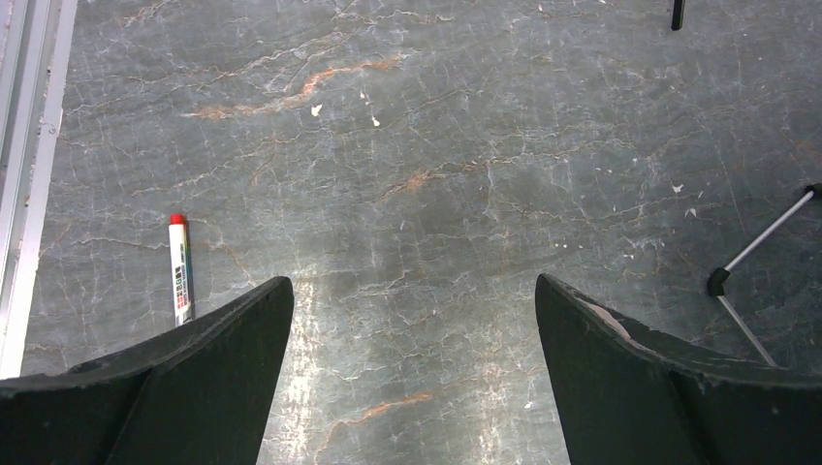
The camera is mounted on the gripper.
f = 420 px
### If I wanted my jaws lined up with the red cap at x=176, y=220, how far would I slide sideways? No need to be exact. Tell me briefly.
Should be 17 centimetres left.

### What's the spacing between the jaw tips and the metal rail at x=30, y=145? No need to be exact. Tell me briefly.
Approximately 33 centimetres.

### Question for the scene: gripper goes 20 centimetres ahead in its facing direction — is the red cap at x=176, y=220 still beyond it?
No

